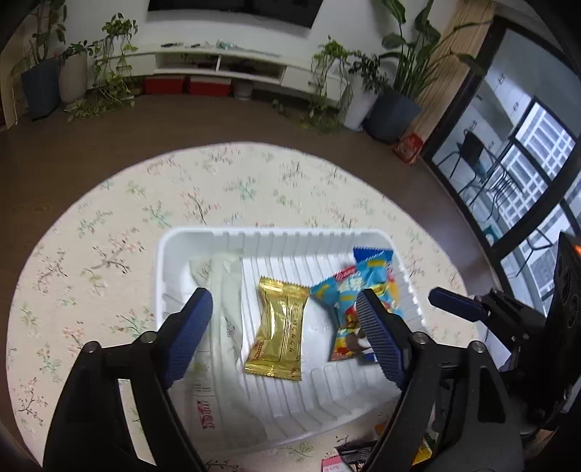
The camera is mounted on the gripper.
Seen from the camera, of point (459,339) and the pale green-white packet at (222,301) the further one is point (459,339).
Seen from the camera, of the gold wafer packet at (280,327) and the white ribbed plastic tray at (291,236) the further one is the white ribbed plastic tray.
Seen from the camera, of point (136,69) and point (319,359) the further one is point (136,69).
